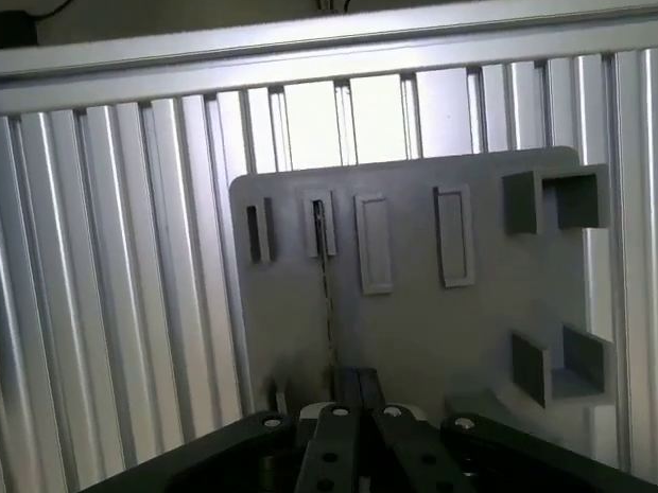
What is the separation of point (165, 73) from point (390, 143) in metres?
0.141

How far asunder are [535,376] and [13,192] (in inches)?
12.78

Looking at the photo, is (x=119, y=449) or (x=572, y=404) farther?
(x=119, y=449)

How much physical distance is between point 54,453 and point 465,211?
11.75 inches

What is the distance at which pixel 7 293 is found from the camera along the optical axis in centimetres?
25.7

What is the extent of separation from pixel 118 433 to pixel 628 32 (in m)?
0.398

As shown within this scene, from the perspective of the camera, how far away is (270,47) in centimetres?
25.0

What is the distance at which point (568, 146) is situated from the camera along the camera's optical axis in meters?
0.248

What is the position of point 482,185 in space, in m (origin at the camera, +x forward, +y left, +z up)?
(0.246, -0.090, 0.036)

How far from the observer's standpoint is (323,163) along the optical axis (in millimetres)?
253

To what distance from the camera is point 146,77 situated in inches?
9.81

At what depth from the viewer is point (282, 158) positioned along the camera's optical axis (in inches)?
10.03

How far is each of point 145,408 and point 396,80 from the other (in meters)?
0.257

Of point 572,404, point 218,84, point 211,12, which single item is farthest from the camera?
point 211,12

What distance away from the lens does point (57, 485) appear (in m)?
0.265

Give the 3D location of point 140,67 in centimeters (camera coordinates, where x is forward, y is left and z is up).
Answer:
(25.4, 11.5, 11.0)

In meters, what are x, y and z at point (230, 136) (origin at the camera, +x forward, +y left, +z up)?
(0.252, 0.059, 0.067)

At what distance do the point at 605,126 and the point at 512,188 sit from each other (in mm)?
80

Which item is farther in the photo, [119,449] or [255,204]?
[119,449]

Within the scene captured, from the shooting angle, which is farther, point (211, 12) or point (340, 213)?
point (211, 12)

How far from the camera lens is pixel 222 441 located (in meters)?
0.090

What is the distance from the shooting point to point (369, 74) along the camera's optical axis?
25.2cm

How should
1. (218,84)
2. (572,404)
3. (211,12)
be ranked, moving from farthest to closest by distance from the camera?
(211,12), (218,84), (572,404)
